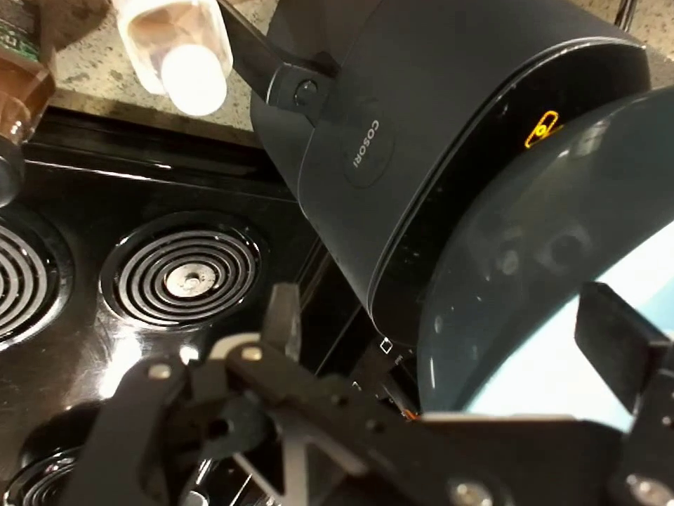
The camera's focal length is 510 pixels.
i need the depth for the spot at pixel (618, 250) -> 184 mm
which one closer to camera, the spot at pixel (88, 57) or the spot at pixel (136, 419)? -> the spot at pixel (136, 419)
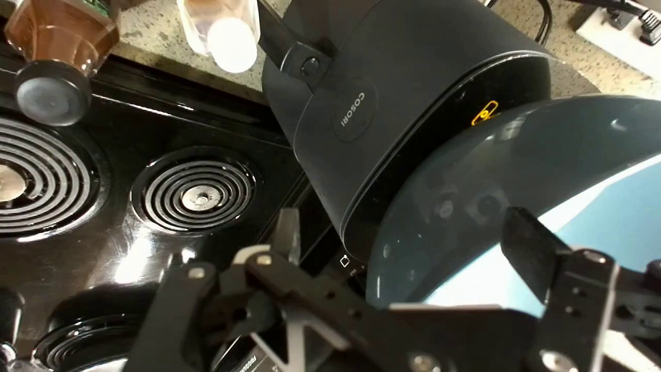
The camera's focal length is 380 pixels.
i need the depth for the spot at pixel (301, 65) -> 351 mm
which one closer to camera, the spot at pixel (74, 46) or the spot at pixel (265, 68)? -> the spot at pixel (74, 46)
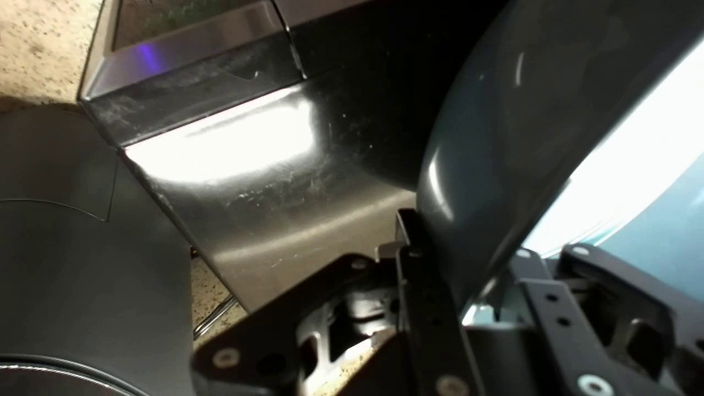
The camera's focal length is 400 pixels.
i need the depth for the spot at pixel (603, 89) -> 83 mm
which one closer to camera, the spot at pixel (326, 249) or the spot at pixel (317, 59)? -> the spot at pixel (317, 59)
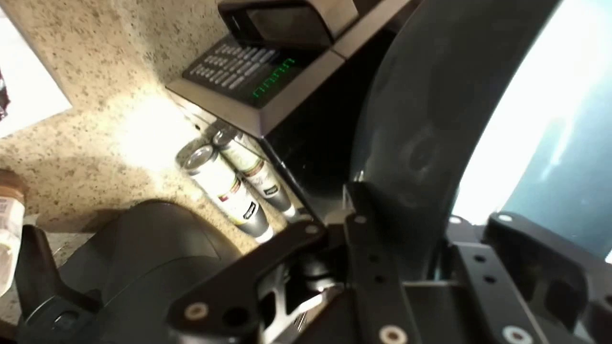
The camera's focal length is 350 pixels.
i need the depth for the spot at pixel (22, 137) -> 386 mm
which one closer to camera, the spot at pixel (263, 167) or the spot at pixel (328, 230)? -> the spot at pixel (328, 230)
